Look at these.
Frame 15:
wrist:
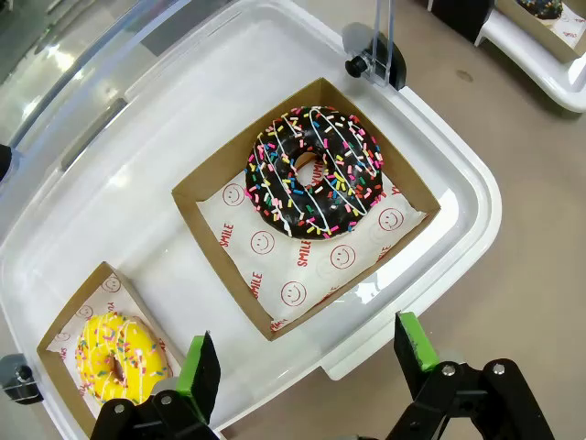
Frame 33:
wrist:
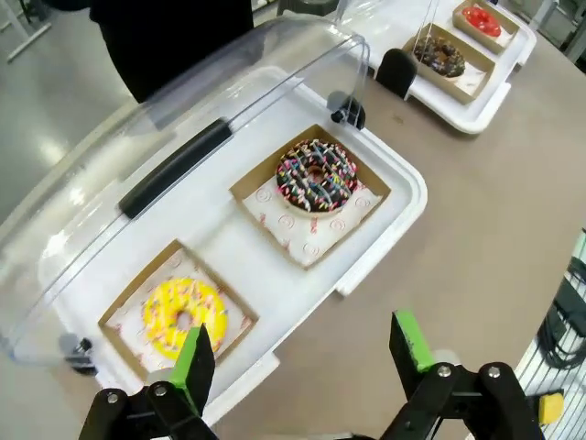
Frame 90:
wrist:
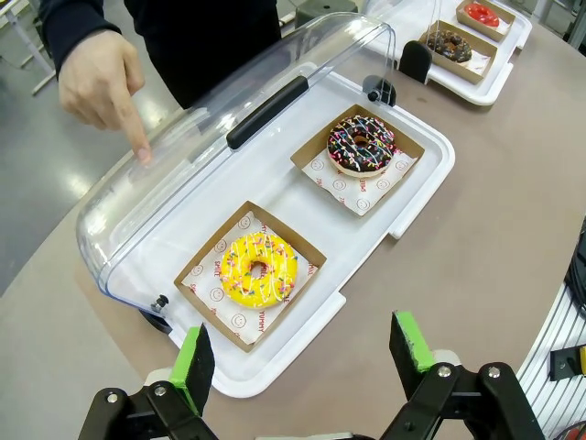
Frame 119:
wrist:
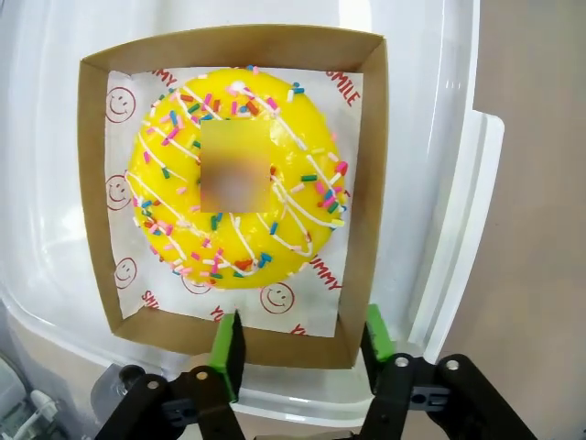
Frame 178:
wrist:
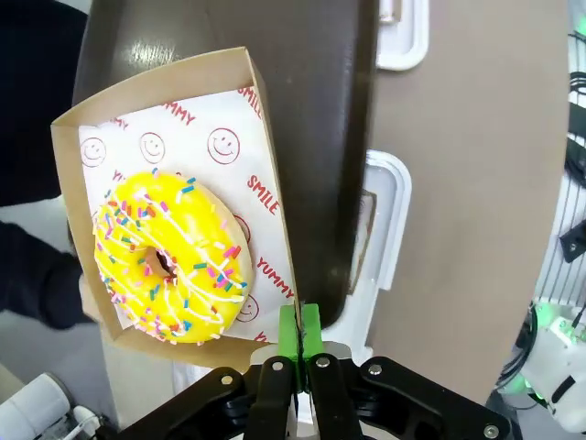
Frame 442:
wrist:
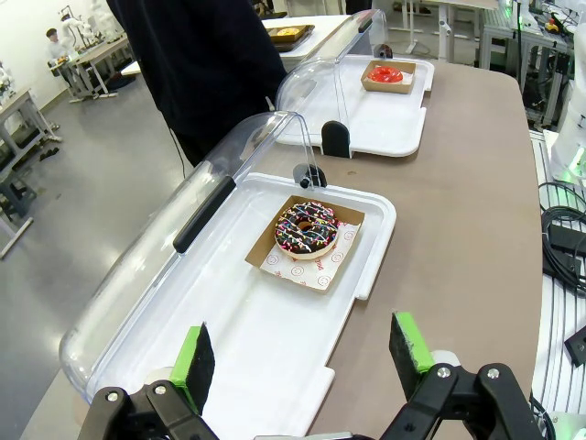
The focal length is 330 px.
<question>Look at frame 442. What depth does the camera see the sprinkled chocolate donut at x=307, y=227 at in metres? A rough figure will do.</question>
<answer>0.48 m</answer>
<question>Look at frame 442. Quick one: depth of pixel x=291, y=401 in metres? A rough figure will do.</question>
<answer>0.35 m</answer>
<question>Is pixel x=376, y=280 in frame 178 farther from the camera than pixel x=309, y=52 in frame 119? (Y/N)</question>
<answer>Y</answer>
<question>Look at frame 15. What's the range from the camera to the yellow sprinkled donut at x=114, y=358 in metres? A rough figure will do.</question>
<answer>0.23 m</answer>
